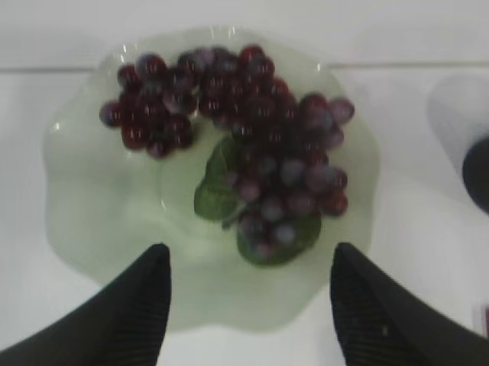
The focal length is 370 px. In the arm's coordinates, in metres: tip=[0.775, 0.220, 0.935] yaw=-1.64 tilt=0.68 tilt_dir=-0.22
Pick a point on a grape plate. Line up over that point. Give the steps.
Grape plate: at (92, 229)
Spot straight below the gripper: (222, 278)
Gap right in the image ≈ -0.095 m
Gap up in the image ≈ 0.034 m
Image right, in the arm's axes = (cos(yaw), sin(yaw)) = (cos(-1.64), sin(-1.64)) = (-0.069, -0.998)
Image up, in the arm's axes = (-sin(yaw), cos(yaw)) = (0.998, -0.069)
Move = gap right × image right + gap up × image up = -0.095 × (-0.069, -0.998) + 0.034 × (0.998, -0.069) = (0.040, 0.092) m
Goal = tip + move = (0.775, 0.220) + (0.040, 0.092) = (0.815, 0.312) m
Length of the move = √(0.040² + 0.092²) = 0.100 m
Already lined up (within 0.02 m)? 0.100 ≥ 0.02, so no
